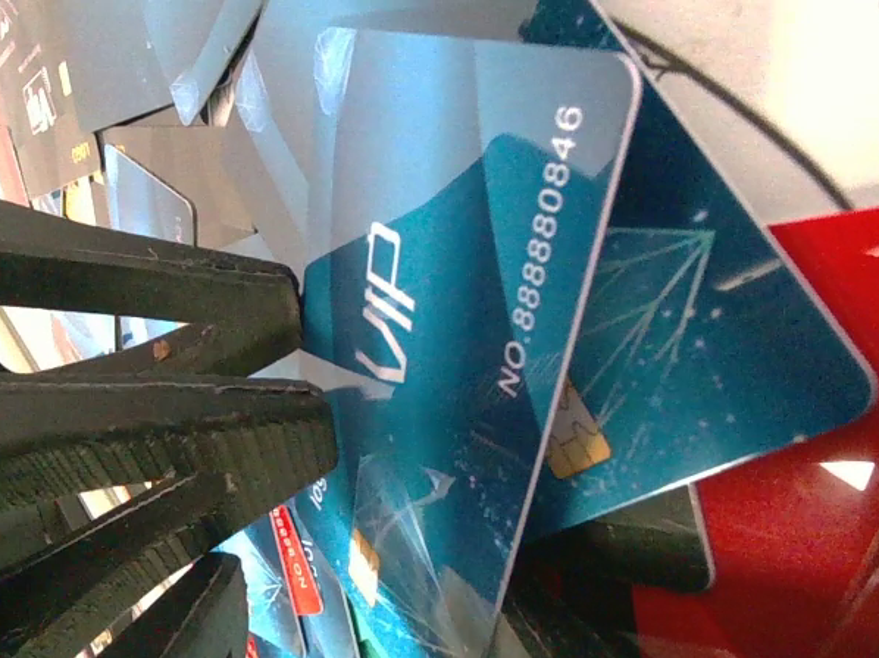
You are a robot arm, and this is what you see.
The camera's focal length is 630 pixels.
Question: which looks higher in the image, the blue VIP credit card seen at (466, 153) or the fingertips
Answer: The blue VIP credit card seen at (466, 153).

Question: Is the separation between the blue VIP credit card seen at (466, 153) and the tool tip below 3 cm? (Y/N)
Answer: N.

